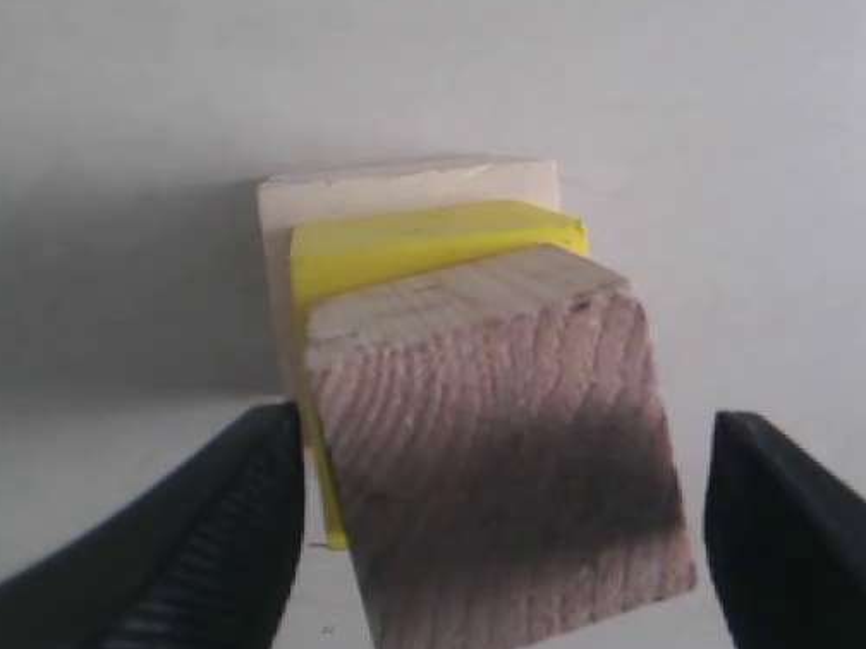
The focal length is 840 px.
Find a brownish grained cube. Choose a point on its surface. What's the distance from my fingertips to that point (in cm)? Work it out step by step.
Where the fingertips would meet: pixel (518, 470), depth ≈ 12.0 cm
Brownish grained cube: pixel (493, 416), depth ≈ 11.6 cm
Ahead = object depth - fingertip depth = 11.6 - 12.0 = -0.4 cm
Right of the fingertips ≈ -0.3 cm
Down from the fingertips ≈ -0.8 cm
Distance = sqrt(ahead^2 + right^2 + down^2) = sqrt((-0.4)^2 + (-0.3)^2 + (-0.8)^2) = 0.9 cm
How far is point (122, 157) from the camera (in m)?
0.279
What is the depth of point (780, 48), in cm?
32.1
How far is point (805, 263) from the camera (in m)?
0.335
